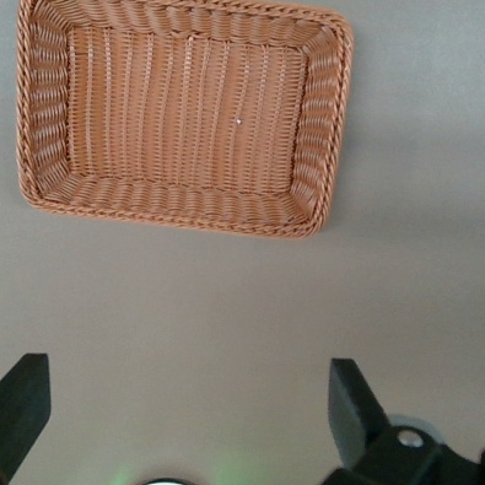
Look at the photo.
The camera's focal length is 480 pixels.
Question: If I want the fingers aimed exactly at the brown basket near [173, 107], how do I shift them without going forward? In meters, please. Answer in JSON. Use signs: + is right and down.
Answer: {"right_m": -0.045, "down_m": -0.141}

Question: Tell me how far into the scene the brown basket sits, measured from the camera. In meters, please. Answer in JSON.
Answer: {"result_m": 0.559}

